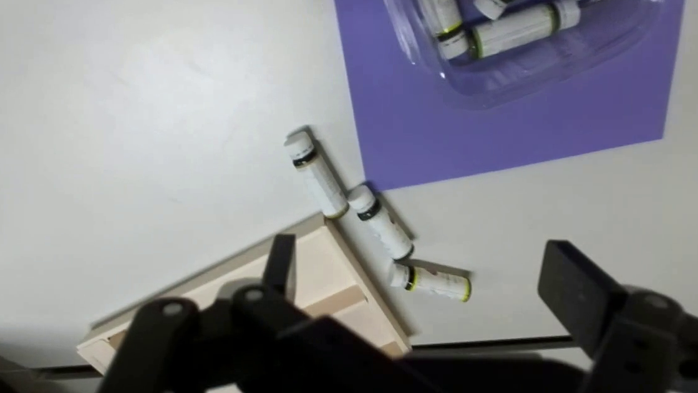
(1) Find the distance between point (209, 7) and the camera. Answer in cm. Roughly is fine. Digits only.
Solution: 34
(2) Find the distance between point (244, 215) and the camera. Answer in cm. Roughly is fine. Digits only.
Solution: 42
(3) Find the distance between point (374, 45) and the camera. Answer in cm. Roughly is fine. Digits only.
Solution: 36
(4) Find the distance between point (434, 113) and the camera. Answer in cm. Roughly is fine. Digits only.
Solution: 38
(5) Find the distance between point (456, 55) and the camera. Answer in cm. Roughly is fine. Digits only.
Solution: 34
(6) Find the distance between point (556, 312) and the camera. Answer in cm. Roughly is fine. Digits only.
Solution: 15
